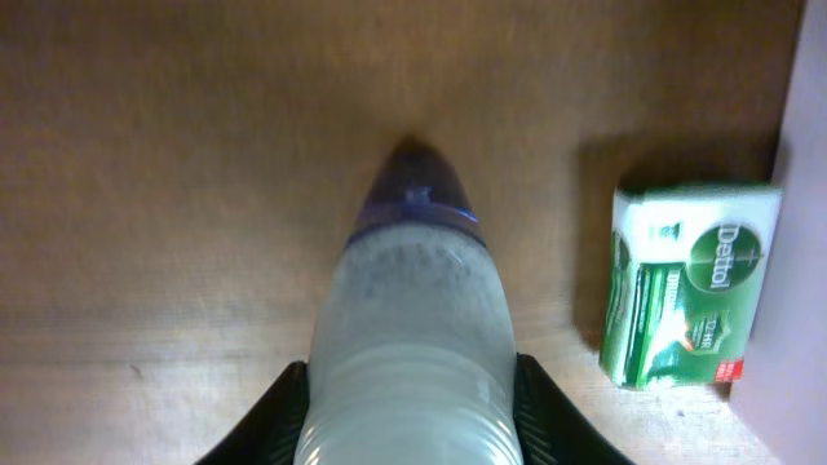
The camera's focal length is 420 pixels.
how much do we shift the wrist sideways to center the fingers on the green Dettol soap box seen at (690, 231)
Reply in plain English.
The off-center distance of the green Dettol soap box seen at (690, 231) from the gripper centerline is 104 mm right.
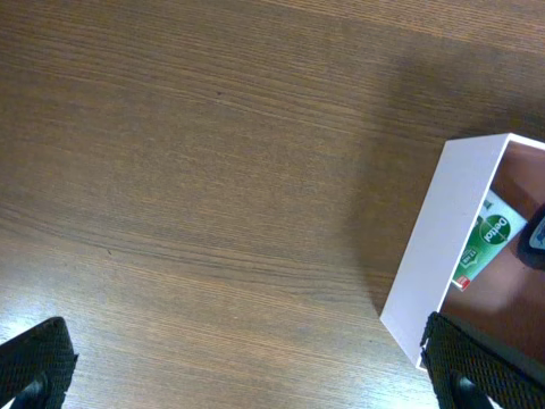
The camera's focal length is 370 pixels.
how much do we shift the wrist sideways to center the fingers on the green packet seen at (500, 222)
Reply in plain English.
The off-center distance of the green packet seen at (500, 222) from the gripper centerline is 223 mm right.
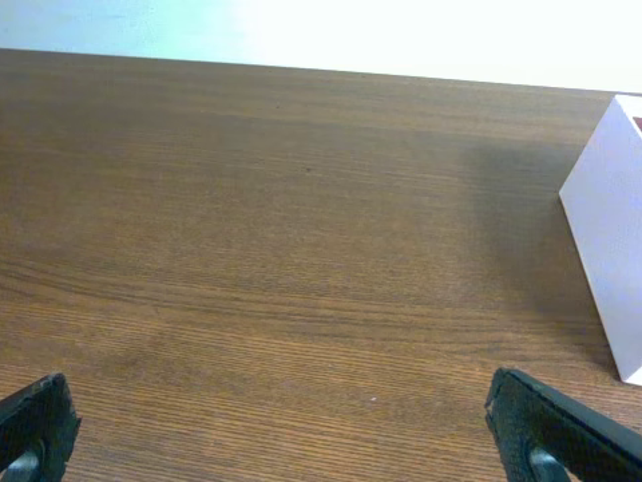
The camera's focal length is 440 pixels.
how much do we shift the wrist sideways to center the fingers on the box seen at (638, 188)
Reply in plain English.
The off-center distance of the box seen at (638, 188) from the gripper centerline is 222 mm right.
